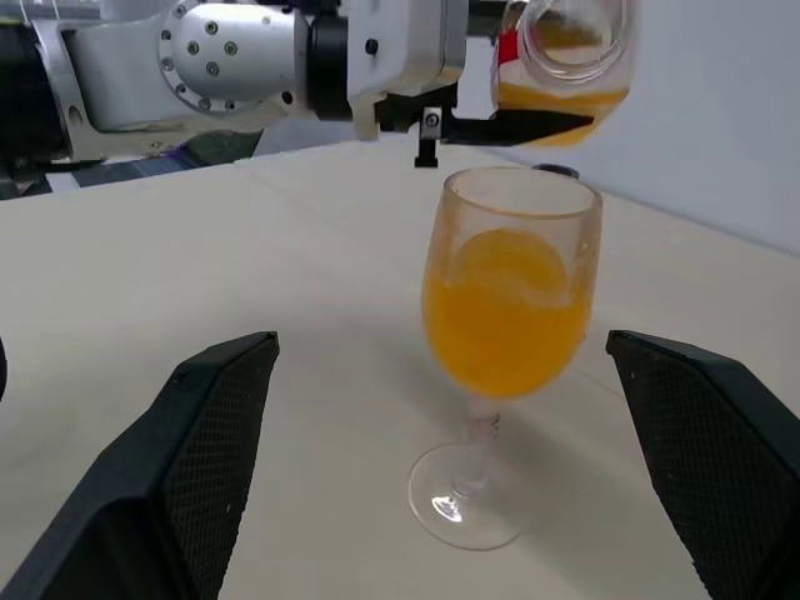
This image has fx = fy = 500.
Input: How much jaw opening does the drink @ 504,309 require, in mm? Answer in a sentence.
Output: It's about 62 mm across.
